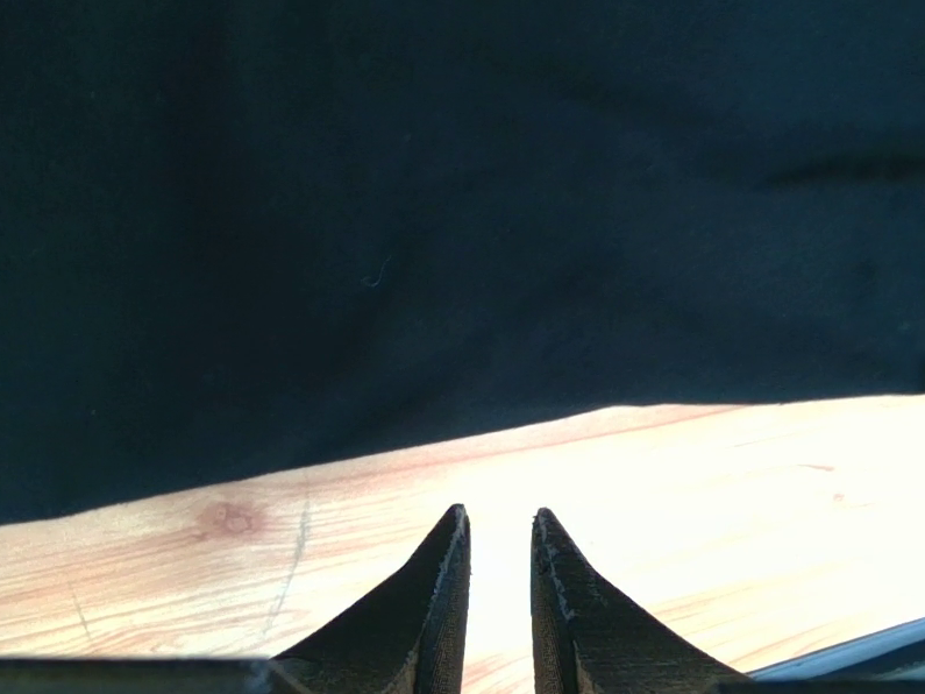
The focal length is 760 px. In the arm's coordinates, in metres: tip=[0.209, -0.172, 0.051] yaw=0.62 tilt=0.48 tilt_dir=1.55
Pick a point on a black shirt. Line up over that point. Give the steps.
Black shirt: at (447, 211)
Where the gripper would land: (449, 428)
Gap right in the picture ~ 0.001 m
Gap up in the picture ~ 0.052 m
Picture right, in the arm's axes = (cos(yaw), sin(yaw)) = (cos(0.62), sin(0.62)) = (0.814, 0.581)
Picture up, in the arm's axes = (-sin(yaw), cos(yaw)) = (-0.581, 0.814)
Move = gap right * picture right + gap up * picture up = 0.001 * (0.814, 0.581) + 0.052 * (-0.581, 0.814) = (-0.029, 0.043) m
Goal = tip + move = (0.209, -0.172) + (-0.029, 0.043) = (0.180, -0.129) m
Length of the move = sqrt((-0.029)**2 + 0.043**2) = 0.052 m
Lined up before moving (within 0.02 m)? 0.052 >= 0.02, so no
